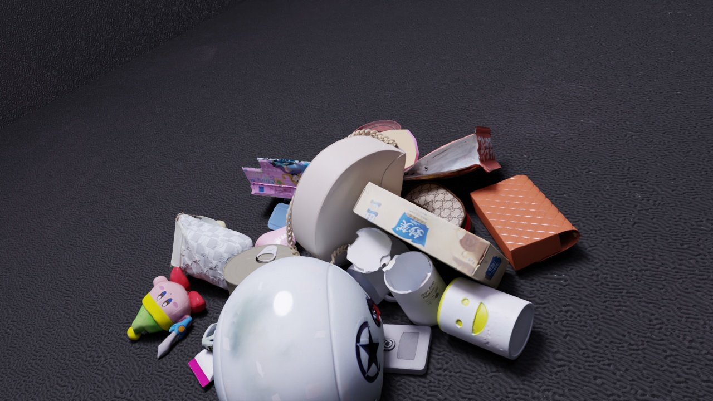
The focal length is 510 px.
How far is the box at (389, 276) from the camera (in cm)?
77.0
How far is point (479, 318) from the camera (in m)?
0.66
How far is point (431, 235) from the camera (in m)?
0.75
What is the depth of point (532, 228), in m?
0.81
